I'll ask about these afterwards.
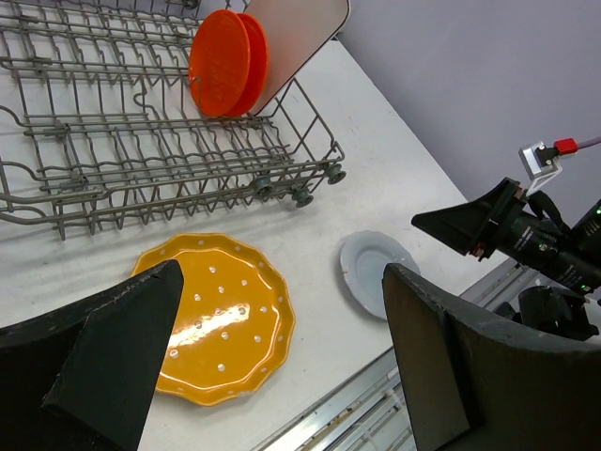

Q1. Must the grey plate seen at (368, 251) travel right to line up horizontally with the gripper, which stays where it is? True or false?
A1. false

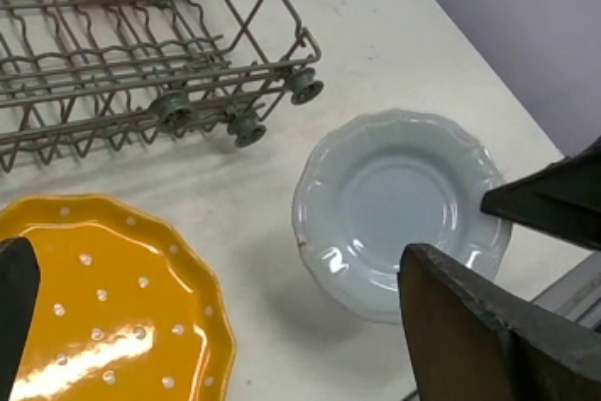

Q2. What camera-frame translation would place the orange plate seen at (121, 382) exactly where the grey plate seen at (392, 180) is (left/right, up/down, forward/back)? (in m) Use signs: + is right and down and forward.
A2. (+0.180, -0.127, +0.048)

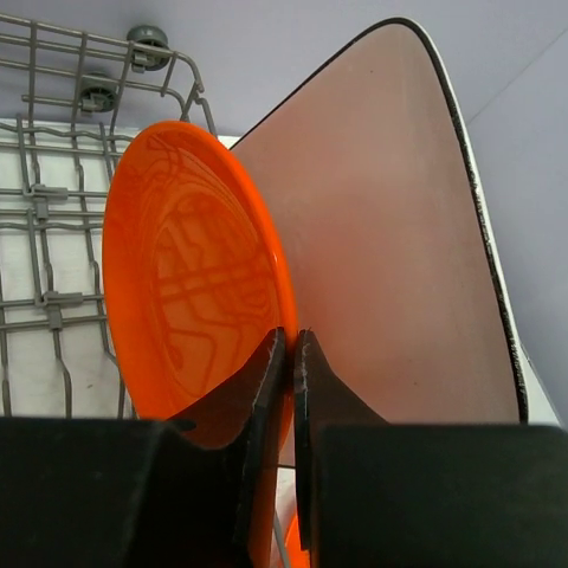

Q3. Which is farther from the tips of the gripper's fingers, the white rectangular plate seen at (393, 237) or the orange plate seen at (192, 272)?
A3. orange plate

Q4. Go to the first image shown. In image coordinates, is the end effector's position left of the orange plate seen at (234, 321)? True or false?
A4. false

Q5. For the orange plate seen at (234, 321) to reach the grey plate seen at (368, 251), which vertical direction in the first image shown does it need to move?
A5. up

